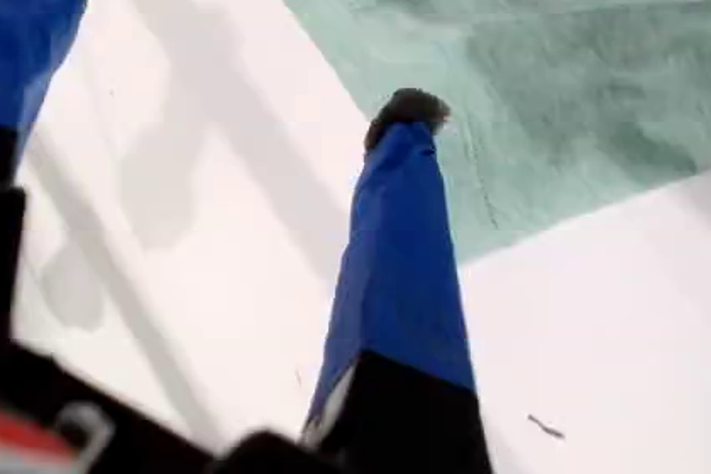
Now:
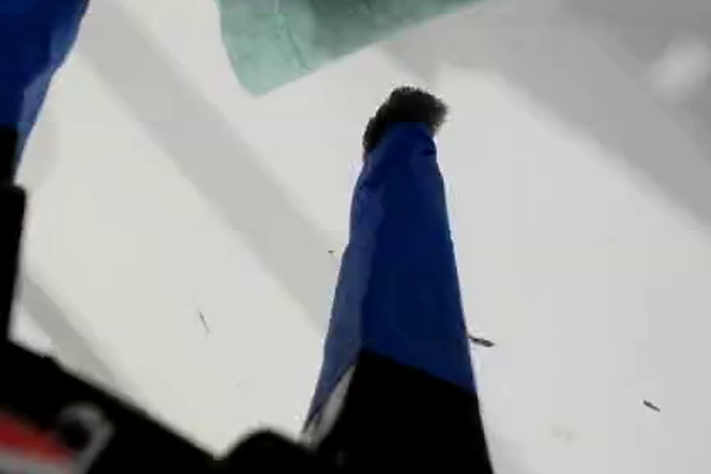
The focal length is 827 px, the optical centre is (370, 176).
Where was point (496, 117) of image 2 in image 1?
[591, 227]
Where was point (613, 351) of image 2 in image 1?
[677, 454]
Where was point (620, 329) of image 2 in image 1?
[685, 433]
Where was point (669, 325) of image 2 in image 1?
out of view
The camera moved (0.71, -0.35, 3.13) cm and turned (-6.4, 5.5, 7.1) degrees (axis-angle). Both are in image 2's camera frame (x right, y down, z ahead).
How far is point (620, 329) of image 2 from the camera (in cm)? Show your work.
In image 1: (685, 433)
Lens distortion: small
Corrected for the turn = (685, 433) rotated by (6.4, -5.5, -7.1) degrees = (612, 295)
Parallax in y = 295 − 329 = -34 px
Pixels from centre = 295 − 176 = 119 px
Depth = (focal length × move down − pixels from centre × move ahead) / parallax = (827 × (-0.35) − 119 × 3.13) / (-34) = (-289.45 − 372.47) / (-34) = -661.92 / (-34) = 19.5 cm
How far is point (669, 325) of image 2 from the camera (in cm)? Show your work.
In image 1: out of view, so can't triangulate
Estimated depth ≈ 17.8 cm
